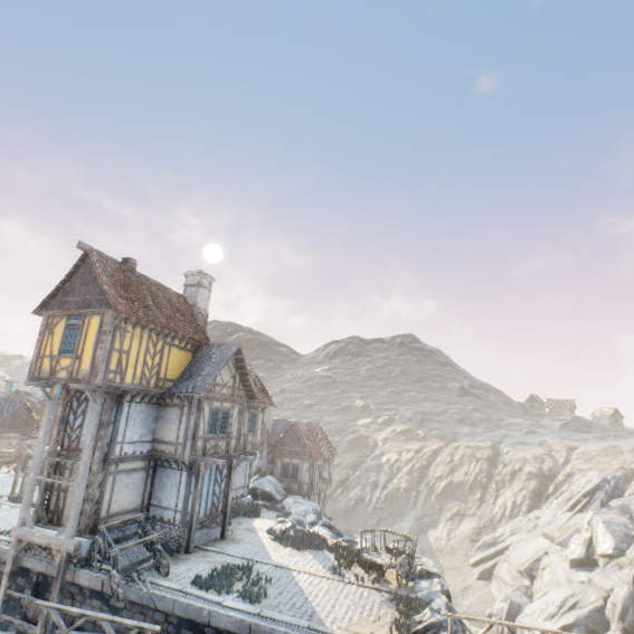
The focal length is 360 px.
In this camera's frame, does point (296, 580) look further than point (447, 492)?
No

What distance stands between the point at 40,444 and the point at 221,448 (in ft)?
26.0

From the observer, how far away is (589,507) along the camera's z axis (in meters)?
34.7

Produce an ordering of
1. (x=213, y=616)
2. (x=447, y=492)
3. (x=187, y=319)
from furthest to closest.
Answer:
(x=447, y=492) > (x=187, y=319) > (x=213, y=616)

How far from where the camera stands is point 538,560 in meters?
32.7

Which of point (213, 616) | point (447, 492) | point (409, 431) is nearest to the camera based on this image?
point (213, 616)

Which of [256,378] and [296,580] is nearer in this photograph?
[296,580]

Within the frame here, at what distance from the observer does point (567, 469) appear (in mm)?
53176

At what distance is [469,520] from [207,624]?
147 feet

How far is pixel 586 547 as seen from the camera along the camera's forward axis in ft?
96.4

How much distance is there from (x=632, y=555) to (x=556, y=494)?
22169mm

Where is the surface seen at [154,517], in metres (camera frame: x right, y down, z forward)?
(-7.78, 9.62, 16.38)

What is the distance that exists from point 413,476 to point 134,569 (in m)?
51.9

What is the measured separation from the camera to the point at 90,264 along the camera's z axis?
51.9 ft

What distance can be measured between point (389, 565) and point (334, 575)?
2535 millimetres

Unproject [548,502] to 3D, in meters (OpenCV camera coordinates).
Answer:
(28.92, 23.50, 45.18)

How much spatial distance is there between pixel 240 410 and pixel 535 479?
4974 centimetres

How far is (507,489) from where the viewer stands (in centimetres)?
5014

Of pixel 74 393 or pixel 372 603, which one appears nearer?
pixel 372 603

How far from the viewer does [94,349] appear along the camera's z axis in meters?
14.1

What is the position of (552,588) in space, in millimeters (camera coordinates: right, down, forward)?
(19199, 22326, 29119)

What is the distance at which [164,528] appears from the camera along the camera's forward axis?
52.0 ft

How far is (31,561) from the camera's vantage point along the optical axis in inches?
528
